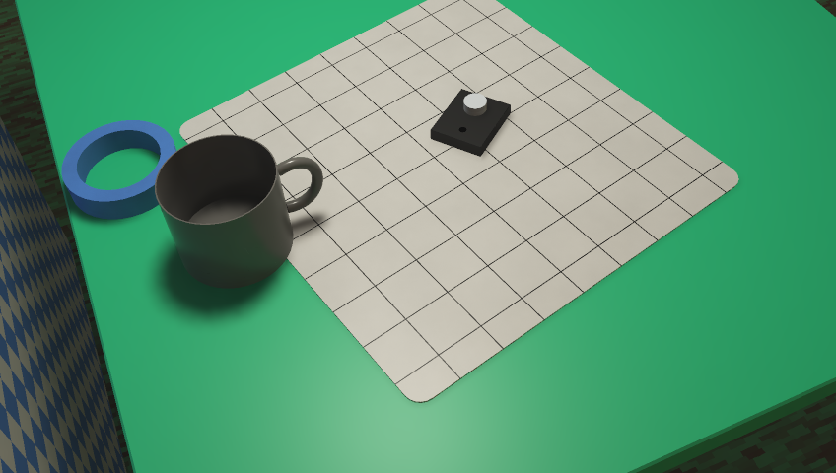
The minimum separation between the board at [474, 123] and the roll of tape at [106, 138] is 23 cm.
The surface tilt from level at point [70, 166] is 0°.
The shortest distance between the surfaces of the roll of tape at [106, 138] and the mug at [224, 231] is 4 cm.
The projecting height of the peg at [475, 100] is 1 cm.
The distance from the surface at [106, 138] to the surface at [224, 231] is 23 cm.
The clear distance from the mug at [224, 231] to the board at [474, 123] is 13 cm.
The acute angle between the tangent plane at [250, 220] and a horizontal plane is 90°.
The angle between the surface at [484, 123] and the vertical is 90°.
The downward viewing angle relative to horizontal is 51°.
